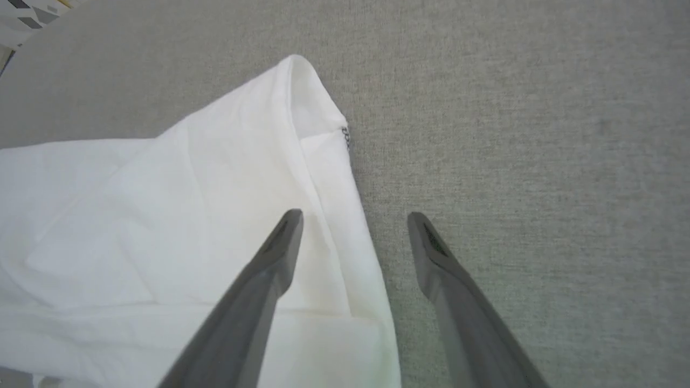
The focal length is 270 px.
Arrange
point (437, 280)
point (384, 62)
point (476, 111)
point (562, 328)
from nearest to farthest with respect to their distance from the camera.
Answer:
point (437, 280)
point (562, 328)
point (476, 111)
point (384, 62)

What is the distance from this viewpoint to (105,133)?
208mm

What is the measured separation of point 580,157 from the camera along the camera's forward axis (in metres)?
0.107

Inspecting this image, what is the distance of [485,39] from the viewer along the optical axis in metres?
0.131

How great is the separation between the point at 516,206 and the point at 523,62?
0.070 m

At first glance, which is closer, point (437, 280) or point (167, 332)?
point (437, 280)

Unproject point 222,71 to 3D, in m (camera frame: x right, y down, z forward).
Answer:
(-0.084, -0.086, 0.183)

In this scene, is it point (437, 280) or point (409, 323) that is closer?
point (437, 280)

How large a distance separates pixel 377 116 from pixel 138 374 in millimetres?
188

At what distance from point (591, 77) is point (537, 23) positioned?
3.8 cm

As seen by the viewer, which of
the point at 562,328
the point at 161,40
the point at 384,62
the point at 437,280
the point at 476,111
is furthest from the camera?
the point at 161,40

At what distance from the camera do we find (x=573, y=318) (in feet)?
0.318

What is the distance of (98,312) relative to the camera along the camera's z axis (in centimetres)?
15.0

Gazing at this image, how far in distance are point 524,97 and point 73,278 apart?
0.281 meters

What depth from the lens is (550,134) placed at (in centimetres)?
11.2

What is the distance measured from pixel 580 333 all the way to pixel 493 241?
4.4cm

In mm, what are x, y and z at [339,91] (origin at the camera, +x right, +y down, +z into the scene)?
(-3, -57, 148)

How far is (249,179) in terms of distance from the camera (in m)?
0.139

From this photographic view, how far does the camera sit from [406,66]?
0.460 feet

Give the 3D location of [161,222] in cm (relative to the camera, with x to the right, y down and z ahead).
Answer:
(-10.7, 1.6, 15.4)

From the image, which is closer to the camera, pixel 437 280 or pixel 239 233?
pixel 437 280

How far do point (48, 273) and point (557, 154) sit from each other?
1.006 feet

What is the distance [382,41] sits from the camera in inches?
5.85
